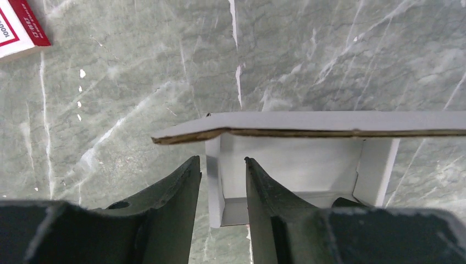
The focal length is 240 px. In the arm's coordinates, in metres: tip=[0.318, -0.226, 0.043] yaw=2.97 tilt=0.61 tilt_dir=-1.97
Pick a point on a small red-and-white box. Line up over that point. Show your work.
Small red-and-white box: pixel (23, 38)
Going straight down, the gripper lands at: (222, 159)
Gap right in the image ≈ -0.108 m
Gap up in the image ≈ 0.072 m
Image right, in the arm's axes = (cos(yaw), sin(yaw)) = (cos(2.97), sin(2.97)) = (-0.985, 0.171)
Image up, in the arm's axes = (-sin(yaw), cos(yaw)) = (-0.171, -0.985)
Move = gap right · image right + gap up · image up = -0.108 · (-0.985, 0.171) + 0.072 · (-0.171, -0.985) = (0.094, -0.089) m
New position = tip + move = (0.318, -0.226) + (0.094, -0.089) = (0.412, -0.315) m
Length of the move = √(0.094² + (-0.089)²) = 0.129 m
Lined up before moving (within 0.02 m)? 0.129 ≥ 0.02, so no
